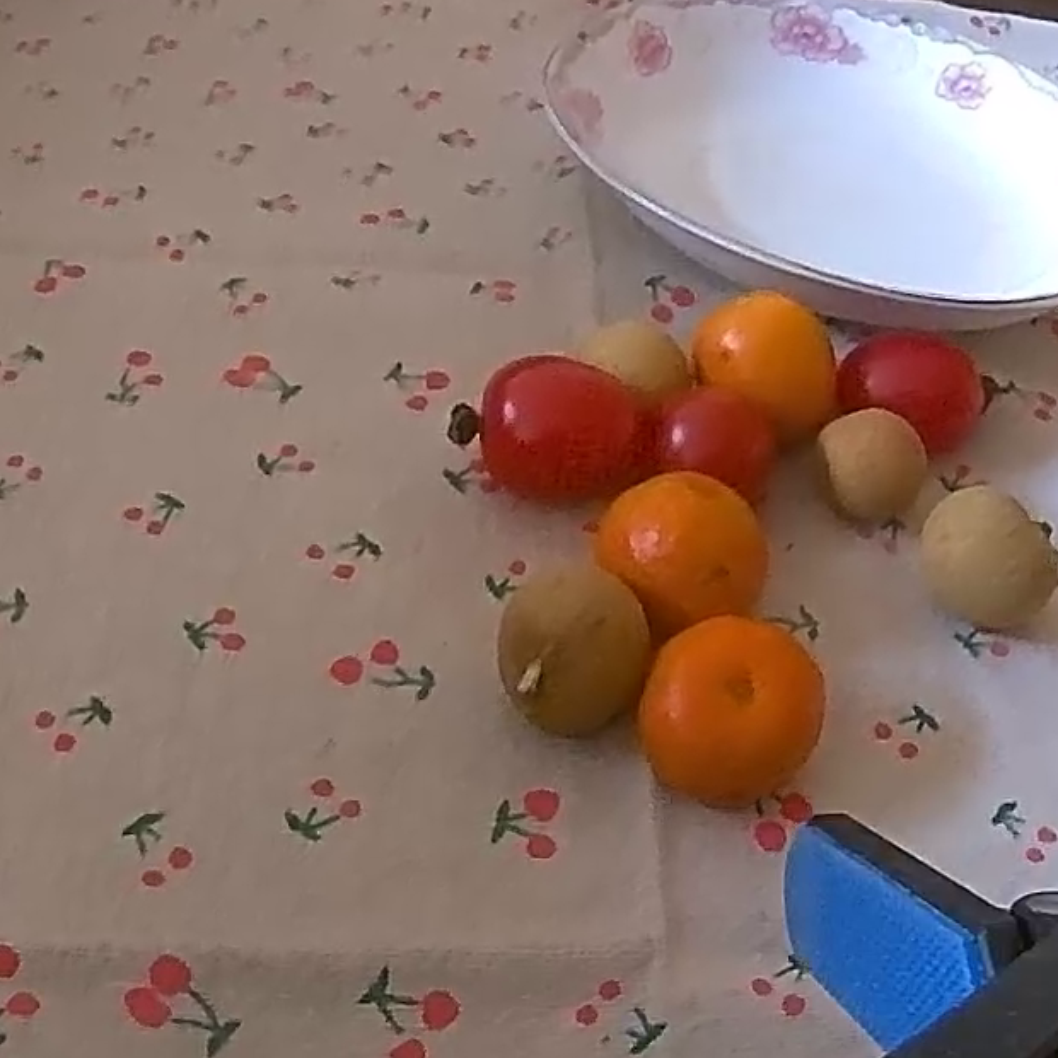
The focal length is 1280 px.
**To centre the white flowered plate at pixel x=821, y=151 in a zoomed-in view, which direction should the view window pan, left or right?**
Right

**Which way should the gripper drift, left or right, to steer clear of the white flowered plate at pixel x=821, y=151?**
Left

